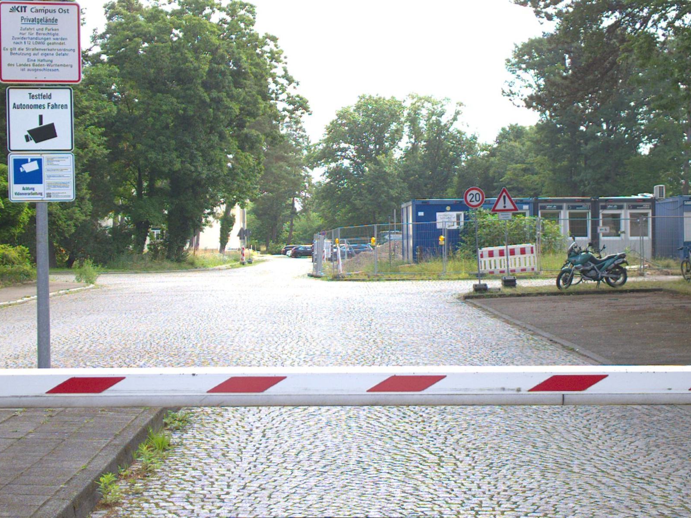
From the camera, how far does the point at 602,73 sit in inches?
1740

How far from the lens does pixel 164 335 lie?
76.2ft

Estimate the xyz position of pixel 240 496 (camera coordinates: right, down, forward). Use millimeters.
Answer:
(-645, 1449, 9067)

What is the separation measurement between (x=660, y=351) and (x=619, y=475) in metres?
11.3

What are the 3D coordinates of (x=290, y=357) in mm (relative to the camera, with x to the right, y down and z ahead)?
(-730, 1297, 19558)

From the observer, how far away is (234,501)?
8746mm

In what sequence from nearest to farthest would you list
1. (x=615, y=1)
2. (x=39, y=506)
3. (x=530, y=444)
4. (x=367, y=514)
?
(x=39, y=506), (x=367, y=514), (x=530, y=444), (x=615, y=1)

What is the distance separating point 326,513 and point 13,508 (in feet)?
6.03

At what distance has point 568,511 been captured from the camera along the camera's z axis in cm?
872

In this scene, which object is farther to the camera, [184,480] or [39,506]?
[184,480]

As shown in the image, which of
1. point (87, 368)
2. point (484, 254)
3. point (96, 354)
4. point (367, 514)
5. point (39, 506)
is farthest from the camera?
point (484, 254)

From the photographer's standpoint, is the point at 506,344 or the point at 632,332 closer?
the point at 506,344

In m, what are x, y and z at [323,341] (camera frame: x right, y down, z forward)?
(-0.34, 1.26, 22.77)

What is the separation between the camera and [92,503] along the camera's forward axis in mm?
8104

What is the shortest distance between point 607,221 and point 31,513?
175 ft

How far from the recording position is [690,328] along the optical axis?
85.2 ft

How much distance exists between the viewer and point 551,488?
9712 millimetres

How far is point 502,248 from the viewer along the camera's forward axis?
171 feet

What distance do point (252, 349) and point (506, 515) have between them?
41.3ft

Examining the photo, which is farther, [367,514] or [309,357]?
[309,357]

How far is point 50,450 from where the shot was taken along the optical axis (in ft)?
31.5

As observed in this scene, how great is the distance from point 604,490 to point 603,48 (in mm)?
32577

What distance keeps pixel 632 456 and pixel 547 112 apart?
35.0 m
